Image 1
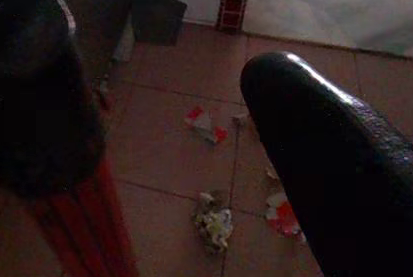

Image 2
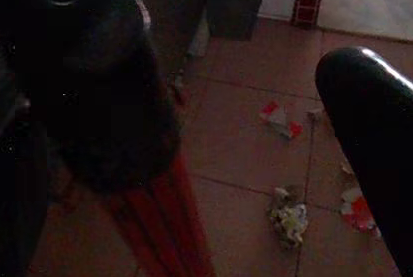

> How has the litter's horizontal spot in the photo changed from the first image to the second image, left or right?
right
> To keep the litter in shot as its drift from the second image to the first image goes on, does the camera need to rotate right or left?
left
